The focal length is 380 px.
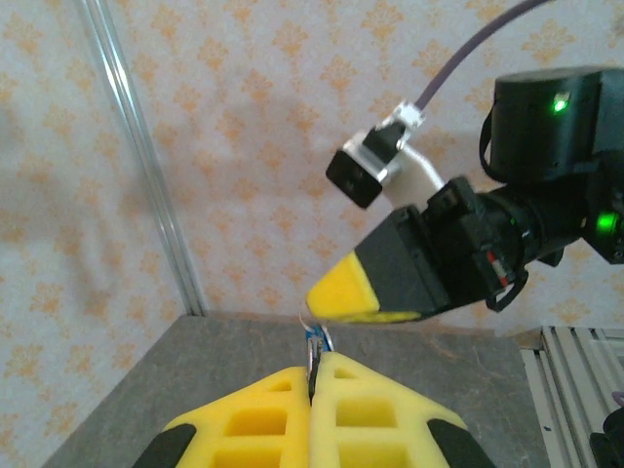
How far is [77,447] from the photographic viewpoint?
1.969 feet

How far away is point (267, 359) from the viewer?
713mm

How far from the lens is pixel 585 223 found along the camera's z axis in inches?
10.01

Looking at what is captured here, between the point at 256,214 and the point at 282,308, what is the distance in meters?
0.227

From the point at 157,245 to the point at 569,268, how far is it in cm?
77.6

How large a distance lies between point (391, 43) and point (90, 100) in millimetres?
515

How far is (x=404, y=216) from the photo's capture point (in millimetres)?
228

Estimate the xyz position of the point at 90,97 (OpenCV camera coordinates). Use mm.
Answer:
(-379, -241, 663)

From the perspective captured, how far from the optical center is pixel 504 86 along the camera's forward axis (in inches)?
9.32

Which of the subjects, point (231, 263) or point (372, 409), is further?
point (231, 263)

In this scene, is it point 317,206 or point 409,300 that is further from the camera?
point 317,206

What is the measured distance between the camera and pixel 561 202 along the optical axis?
0.815ft

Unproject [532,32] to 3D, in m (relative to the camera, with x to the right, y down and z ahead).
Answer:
(0.298, -0.267, 0.501)

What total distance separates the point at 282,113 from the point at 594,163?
50.1cm

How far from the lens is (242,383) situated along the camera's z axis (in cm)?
66.9

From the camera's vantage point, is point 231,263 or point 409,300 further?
point 231,263

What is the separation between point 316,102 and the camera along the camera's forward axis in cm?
62.9

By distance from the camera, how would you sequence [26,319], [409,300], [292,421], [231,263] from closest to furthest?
[292,421] < [409,300] < [26,319] < [231,263]

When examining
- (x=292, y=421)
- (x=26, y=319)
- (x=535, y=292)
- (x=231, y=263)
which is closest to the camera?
(x=292, y=421)

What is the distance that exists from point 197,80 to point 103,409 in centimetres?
59.9

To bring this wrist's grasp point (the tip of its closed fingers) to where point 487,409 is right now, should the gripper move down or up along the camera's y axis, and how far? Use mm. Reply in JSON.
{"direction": "down", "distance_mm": 218}

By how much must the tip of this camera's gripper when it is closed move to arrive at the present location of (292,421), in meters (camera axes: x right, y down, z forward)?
(-0.004, -0.003, -0.028)

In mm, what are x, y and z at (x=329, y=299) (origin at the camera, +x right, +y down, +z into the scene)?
(12, 36, 211)

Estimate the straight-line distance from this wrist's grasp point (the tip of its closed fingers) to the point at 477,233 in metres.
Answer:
0.143

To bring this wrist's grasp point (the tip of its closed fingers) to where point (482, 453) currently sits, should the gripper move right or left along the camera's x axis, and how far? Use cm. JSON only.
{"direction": "right", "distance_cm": 2.4}

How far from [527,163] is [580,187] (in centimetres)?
4.8

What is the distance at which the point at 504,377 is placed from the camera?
1.949 feet
